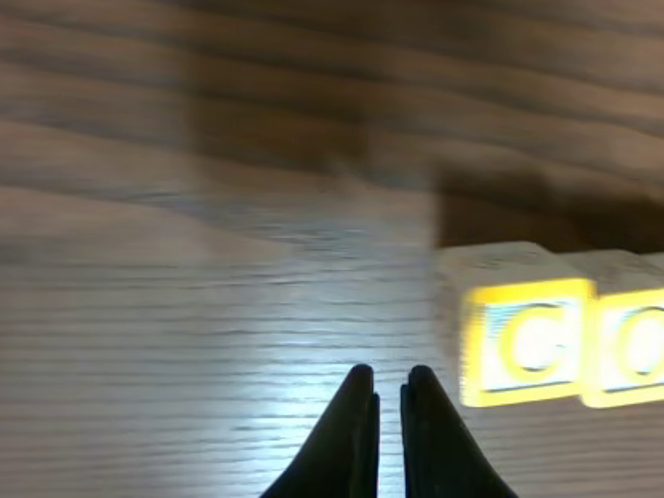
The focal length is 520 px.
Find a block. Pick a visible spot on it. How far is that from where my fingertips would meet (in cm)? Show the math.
Where the fingertips would meet: at (381, 395), depth ≈ 9.5 cm
Block: at (516, 291), depth ≈ 11.5 cm
Ahead = object depth - fingertip depth = 11.5 - 9.5 = 2.0 cm
Right of the fingertips ≈ 3.0 cm
Down from the fingertips ≈ -1.6 cm
Distance = √(ahead² + right² + down²) = √(2.0² + 3.0² + (-1.6)²) = 3.9 cm
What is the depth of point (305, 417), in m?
0.147
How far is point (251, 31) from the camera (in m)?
0.123
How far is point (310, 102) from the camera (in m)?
0.129
